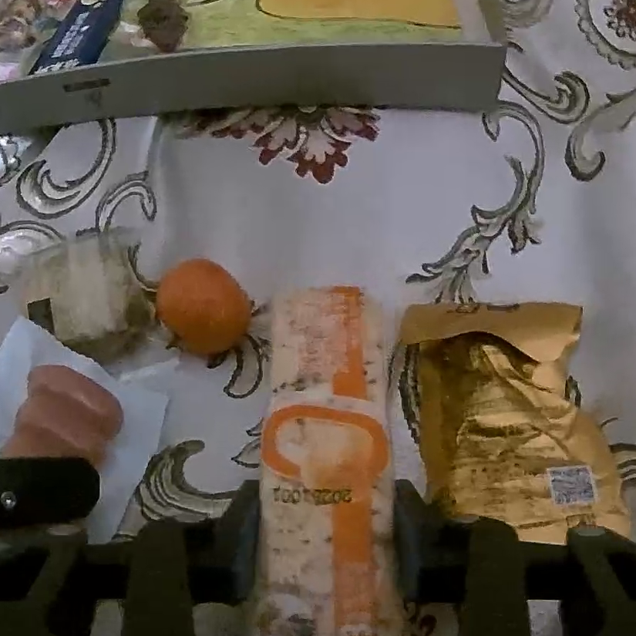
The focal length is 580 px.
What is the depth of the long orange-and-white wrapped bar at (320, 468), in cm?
13.4
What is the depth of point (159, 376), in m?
0.206
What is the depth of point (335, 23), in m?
0.275
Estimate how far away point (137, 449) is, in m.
0.184
